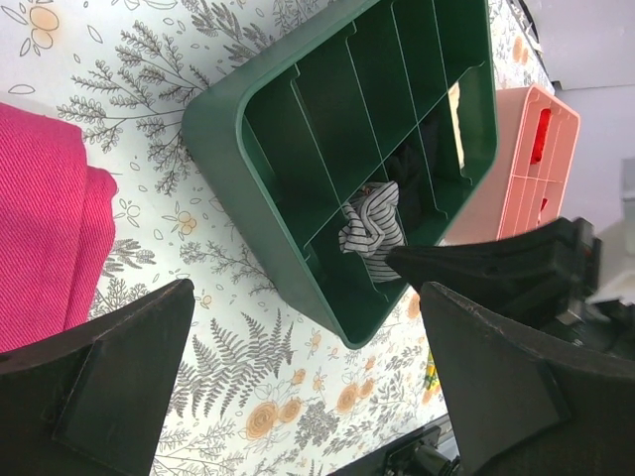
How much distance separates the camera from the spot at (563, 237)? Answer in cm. 22.7
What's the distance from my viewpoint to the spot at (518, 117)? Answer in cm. 48.8
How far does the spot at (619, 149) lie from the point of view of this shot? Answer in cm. 77.1
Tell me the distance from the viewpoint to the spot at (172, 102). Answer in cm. 25.8
